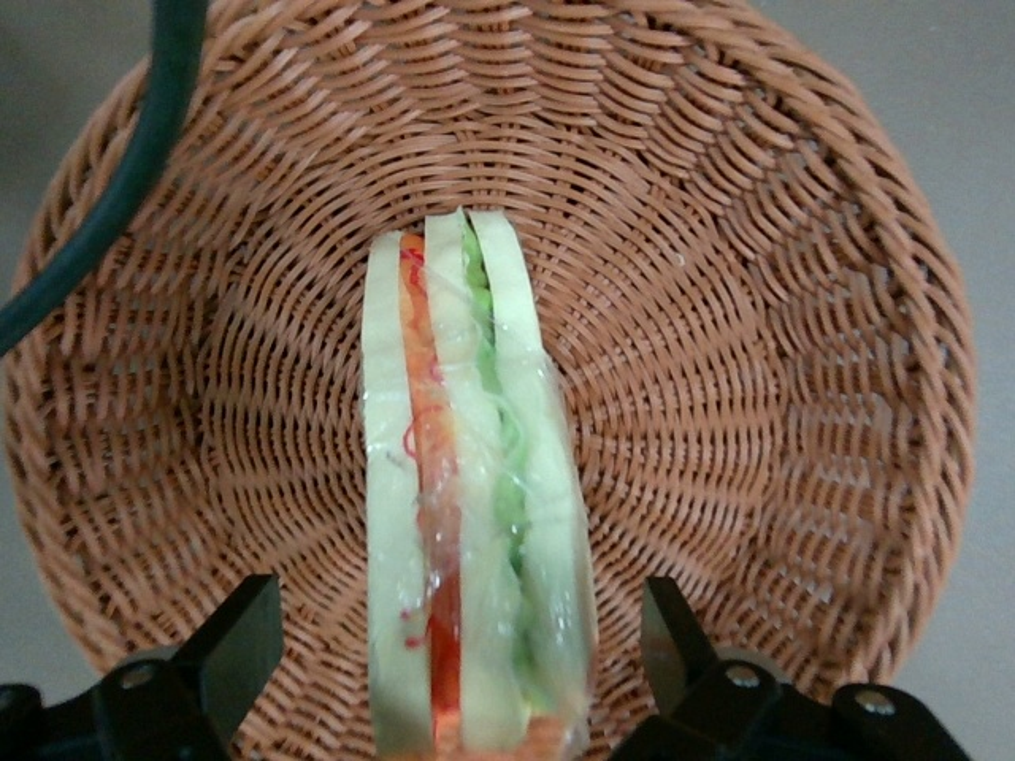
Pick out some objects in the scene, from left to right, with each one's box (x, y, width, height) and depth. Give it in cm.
brown wicker basket: [6, 0, 968, 761]; 21.5 cm
wrapped sandwich: [362, 211, 234, 548]; 13.1 cm

